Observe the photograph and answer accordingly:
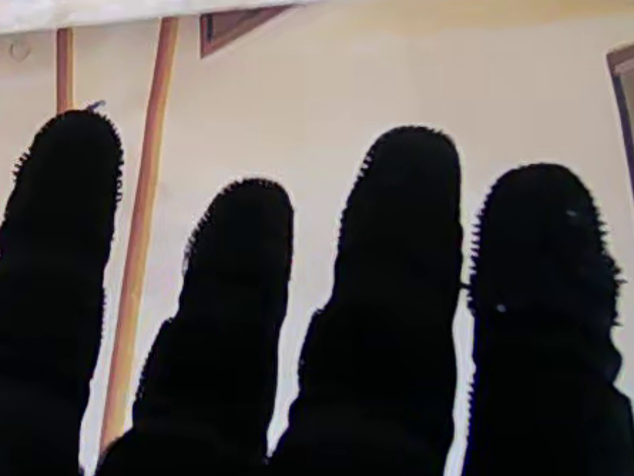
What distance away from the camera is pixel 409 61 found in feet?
1.502

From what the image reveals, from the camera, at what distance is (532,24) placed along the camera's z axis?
447mm

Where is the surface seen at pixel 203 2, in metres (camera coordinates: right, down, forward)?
(-0.062, -0.130, 0.420)

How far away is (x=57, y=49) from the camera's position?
1.538 ft

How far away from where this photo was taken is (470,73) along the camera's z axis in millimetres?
453

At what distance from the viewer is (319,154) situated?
0.464 metres

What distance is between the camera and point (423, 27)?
17.89 inches

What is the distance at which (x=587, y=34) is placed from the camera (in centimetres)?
44.7

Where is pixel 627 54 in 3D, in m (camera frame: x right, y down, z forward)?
(0.153, -0.095, 0.443)

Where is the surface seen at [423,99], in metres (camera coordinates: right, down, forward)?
(0.056, -0.078, 0.458)

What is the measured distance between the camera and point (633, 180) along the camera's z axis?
0.443 metres

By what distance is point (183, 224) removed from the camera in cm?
46.5
